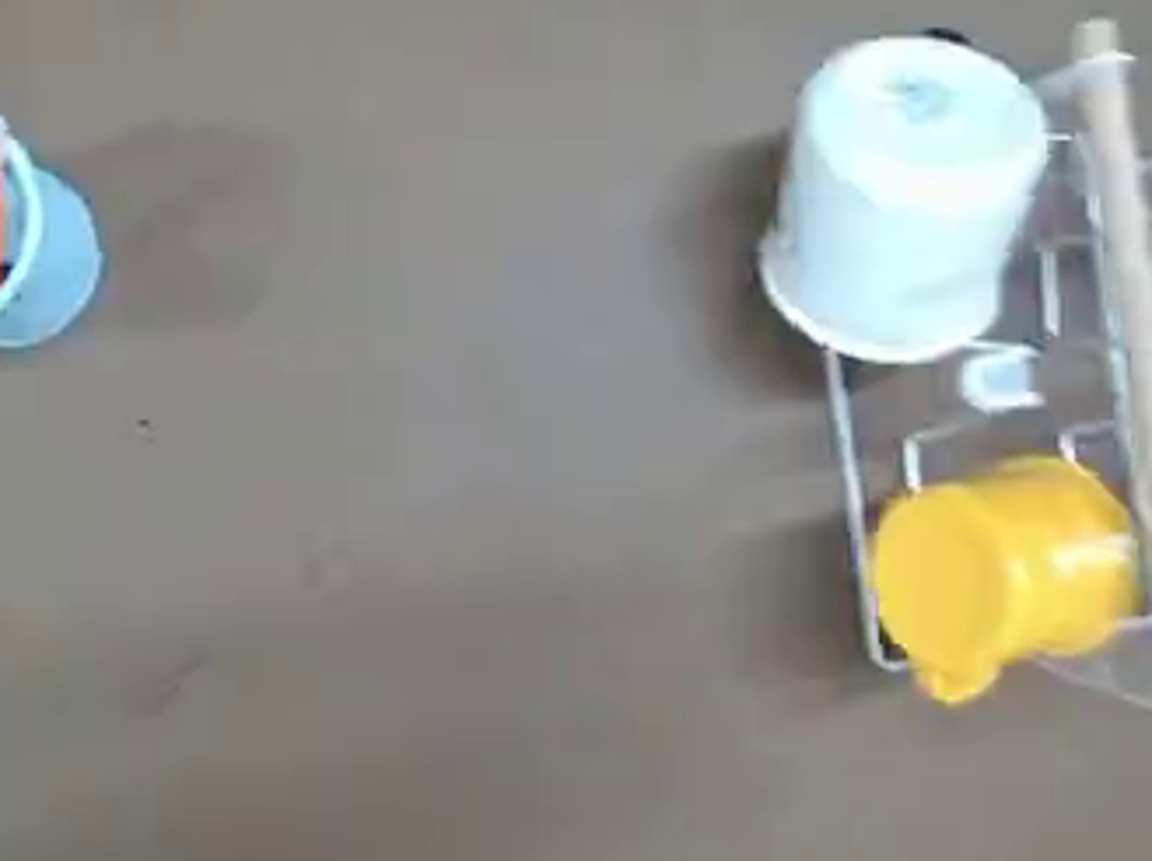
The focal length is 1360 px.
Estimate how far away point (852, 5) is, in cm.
62.2
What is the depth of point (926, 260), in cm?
47.6
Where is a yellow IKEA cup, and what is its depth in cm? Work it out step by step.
Location: (1010, 561)
Endpoints: (970, 480), (1040, 652)
Span in pixels = sqrt((1040 - 970)**2 + (652 - 480)**2) = 186 px
Physical span ~ 6.5 cm
Depth = focal length * physical span / span in pixels = 1360 * 6.5 / 186 = 47.5 cm
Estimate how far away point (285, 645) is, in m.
0.606
